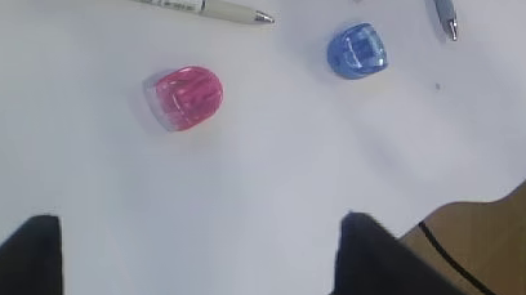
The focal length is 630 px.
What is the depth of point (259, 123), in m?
0.43
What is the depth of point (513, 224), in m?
1.40
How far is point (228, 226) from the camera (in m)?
0.41
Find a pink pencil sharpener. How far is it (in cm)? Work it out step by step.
Location: (186, 94)
Opposite edges: (155, 113), (220, 80)
Size in the image = sqrt((220 - 155)**2 + (113 - 80)**2) = 73 px
Physical size ~ 4.7 cm
Distance = focal length * physical size / size in the image = 630 * 4.7 / 73 = 40.6 cm
